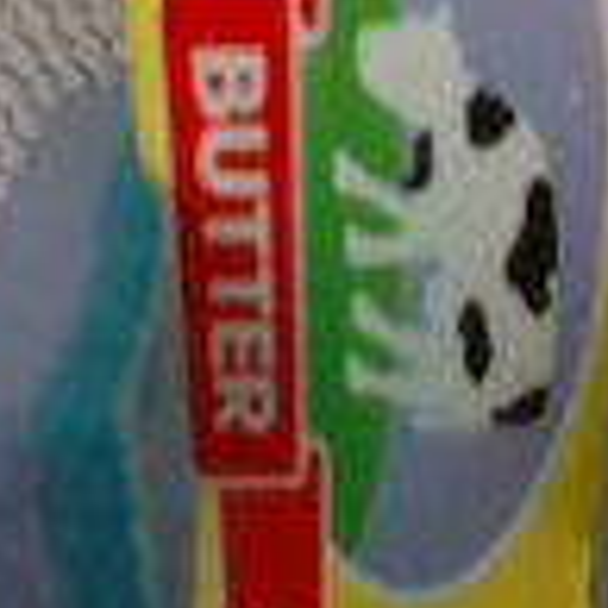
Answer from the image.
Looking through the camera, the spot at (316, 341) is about 5.2 centimetres away.
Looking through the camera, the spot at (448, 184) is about 4.8 centimetres away.
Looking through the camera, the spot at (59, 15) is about 6.5 centimetres away.
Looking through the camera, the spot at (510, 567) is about 5.8 centimetres away.
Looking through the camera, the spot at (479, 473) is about 5.5 centimetres away.
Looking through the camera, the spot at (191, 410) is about 5.4 centimetres away.
